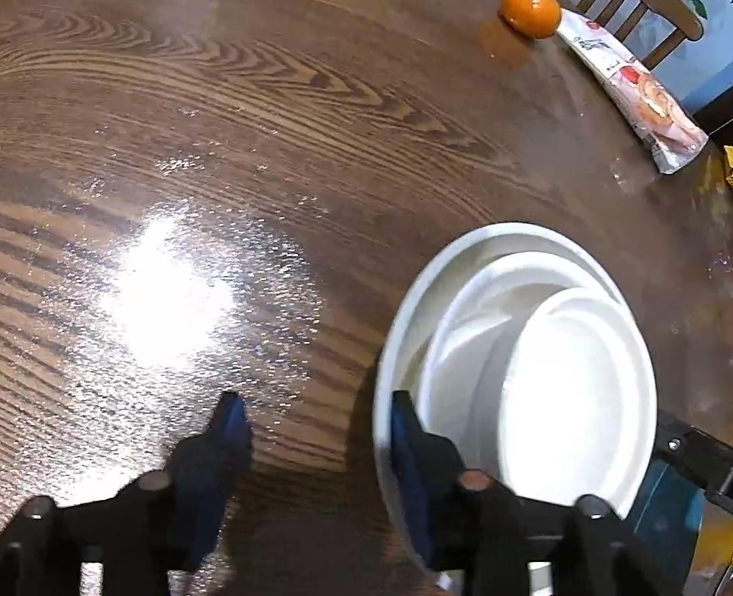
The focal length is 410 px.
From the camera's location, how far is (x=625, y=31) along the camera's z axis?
74.8cm

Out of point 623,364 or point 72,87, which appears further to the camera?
point 72,87

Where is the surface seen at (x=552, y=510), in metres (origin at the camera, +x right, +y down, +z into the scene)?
(0.041, 0.045, 0.072)

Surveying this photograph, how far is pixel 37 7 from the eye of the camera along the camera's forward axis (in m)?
0.155

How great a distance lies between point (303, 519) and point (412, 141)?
0.643 feet

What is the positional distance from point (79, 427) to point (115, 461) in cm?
1.9

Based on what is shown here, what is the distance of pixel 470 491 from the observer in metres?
0.076

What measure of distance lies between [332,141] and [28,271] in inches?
6.20

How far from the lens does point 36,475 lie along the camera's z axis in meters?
0.109

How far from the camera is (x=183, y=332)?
0.484 feet

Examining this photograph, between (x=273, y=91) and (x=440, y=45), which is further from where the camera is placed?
(x=440, y=45)

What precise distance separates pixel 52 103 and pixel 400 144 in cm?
19.2

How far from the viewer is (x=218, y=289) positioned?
0.516 ft

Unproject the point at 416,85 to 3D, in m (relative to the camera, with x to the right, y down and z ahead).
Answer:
(0.034, -0.134, 0.233)

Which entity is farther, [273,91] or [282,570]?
[273,91]

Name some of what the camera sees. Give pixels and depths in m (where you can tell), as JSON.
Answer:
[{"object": "round wooden table", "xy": [66, 185], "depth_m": 0.142}, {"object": "stacked white bowls", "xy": [520, 371]}]

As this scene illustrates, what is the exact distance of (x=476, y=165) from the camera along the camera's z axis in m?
0.230

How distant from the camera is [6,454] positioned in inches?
4.14
